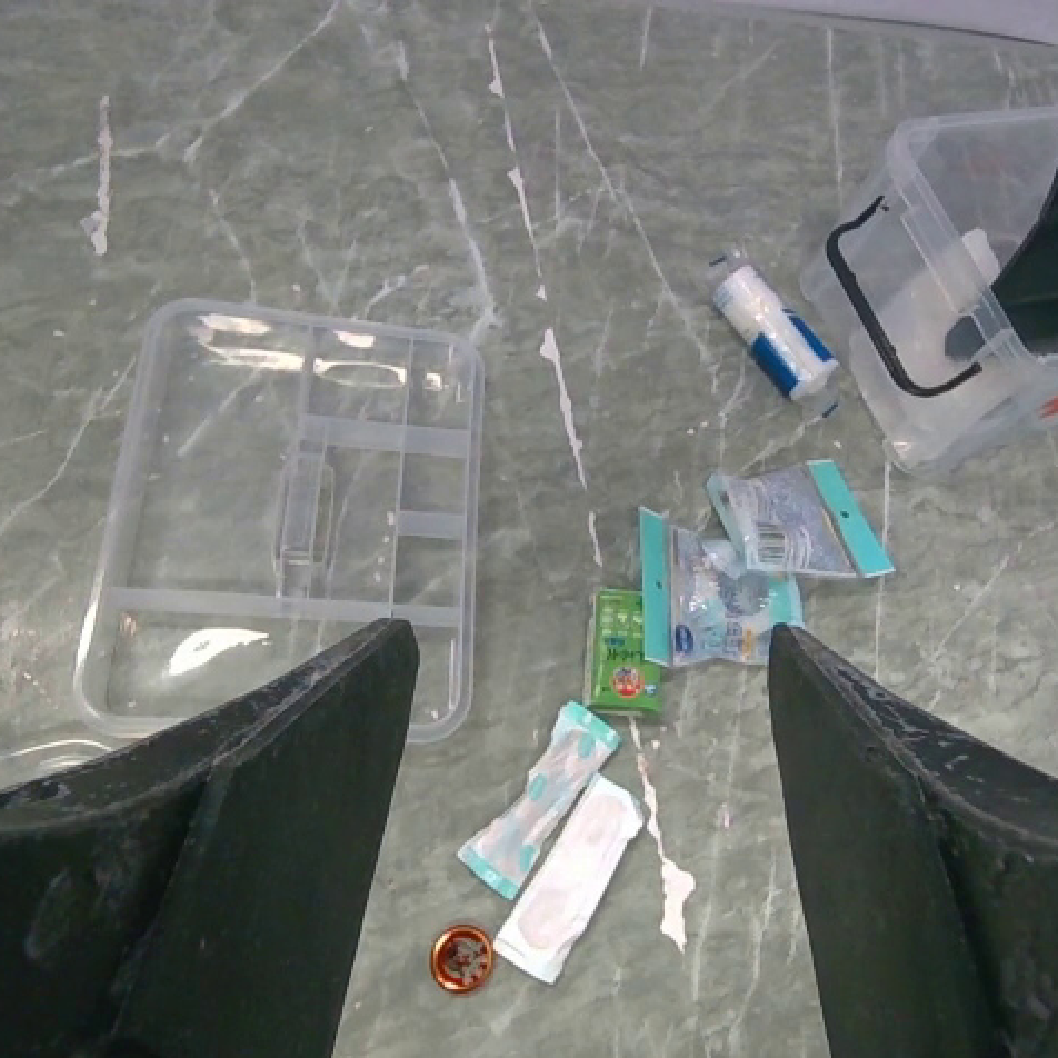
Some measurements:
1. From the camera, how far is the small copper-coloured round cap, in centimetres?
35.9 cm
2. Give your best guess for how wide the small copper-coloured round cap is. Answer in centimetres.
2.6 cm
